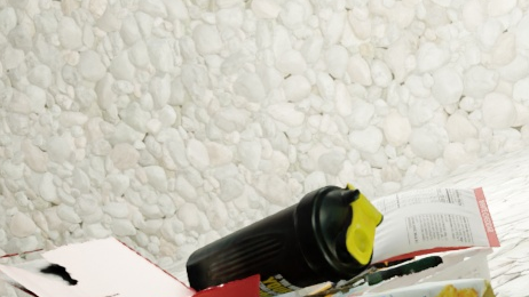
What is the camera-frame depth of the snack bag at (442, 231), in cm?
111.2
